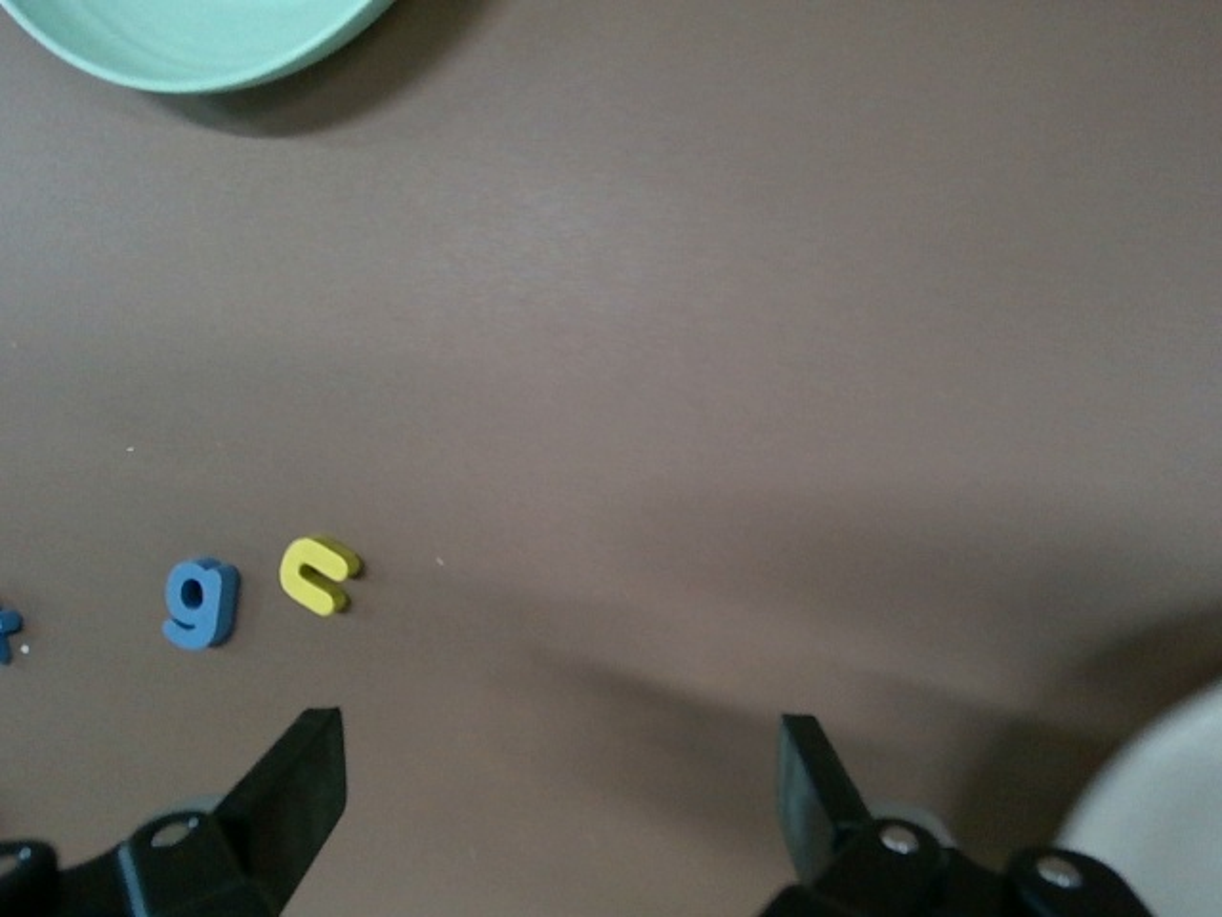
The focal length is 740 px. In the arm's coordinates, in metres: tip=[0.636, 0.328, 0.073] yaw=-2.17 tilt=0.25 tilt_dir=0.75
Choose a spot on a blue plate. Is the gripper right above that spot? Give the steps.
Blue plate: at (159, 46)
Going straight down, the gripper lands at: (637, 635)
Error right in the image ≈ -0.158 m
Error up in the image ≈ 0.196 m
Image right, in the arm's axes = (cos(yaw), sin(yaw)) = (cos(-2.17), sin(-2.17)) = (-0.564, -0.826)
Image up, in the arm's axes = (-sin(yaw), cos(yaw)) = (0.826, -0.564)
Move = error right * image right + error up * image up = -0.158 * (-0.564, -0.826) + 0.196 * (0.826, -0.564) = (0.251, 0.020) m
New position = tip + move = (0.636, 0.328) + (0.251, 0.020) = (0.887, 0.348) m
Length of the move = sqrt(0.251^2 + 0.020^2) = 0.252 m
Lined up (within 0.02 m)? 0.252 >= 0.02, so no
